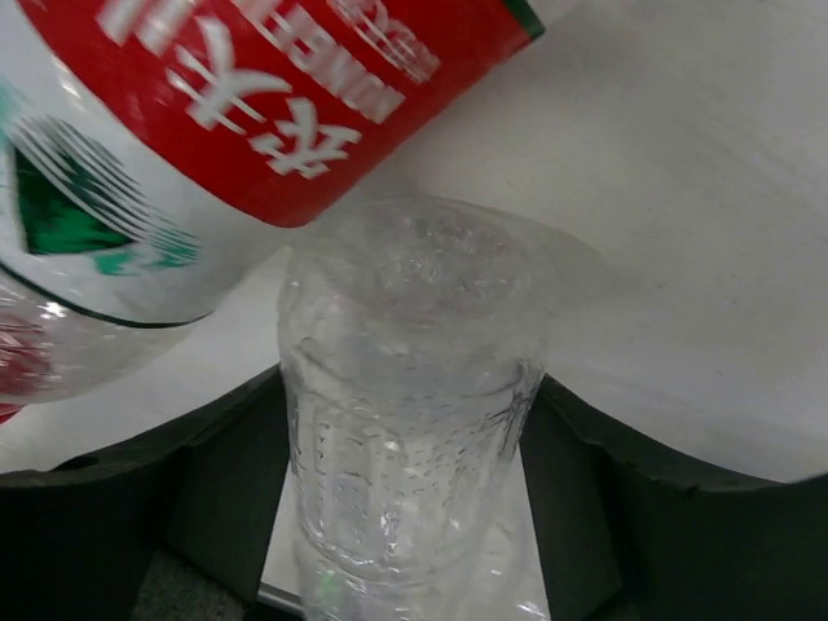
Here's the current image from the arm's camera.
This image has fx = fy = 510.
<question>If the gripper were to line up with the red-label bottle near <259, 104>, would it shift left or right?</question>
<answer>Left.</answer>
